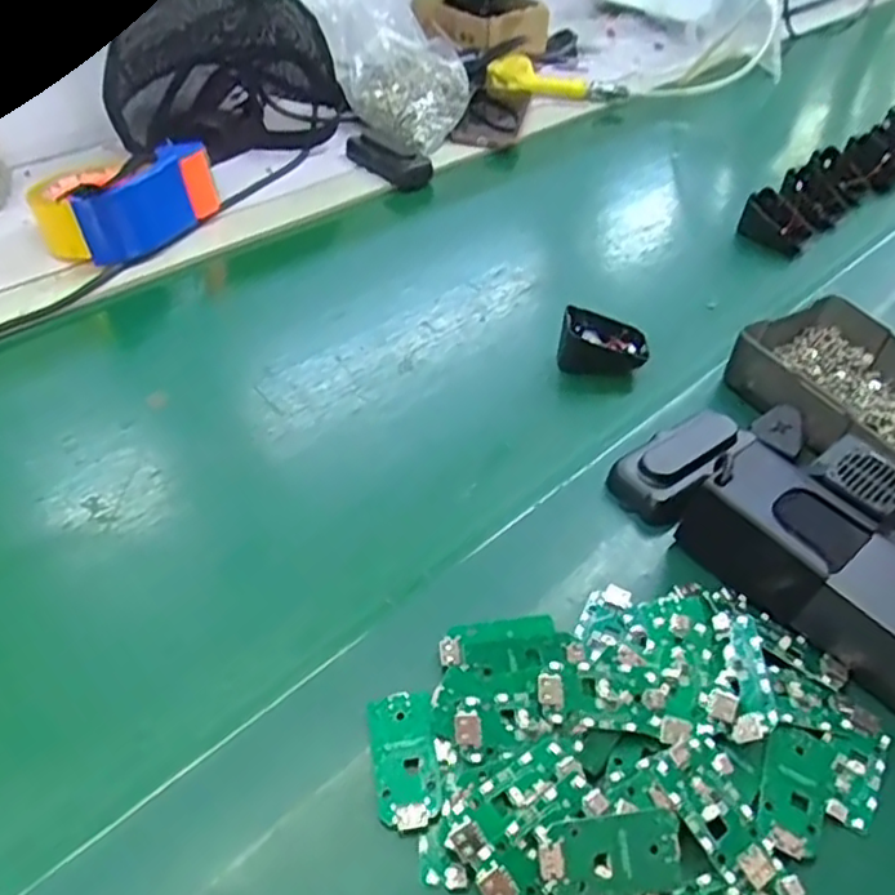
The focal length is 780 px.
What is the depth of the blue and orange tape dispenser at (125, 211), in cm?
69.5
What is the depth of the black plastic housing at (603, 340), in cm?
60.4
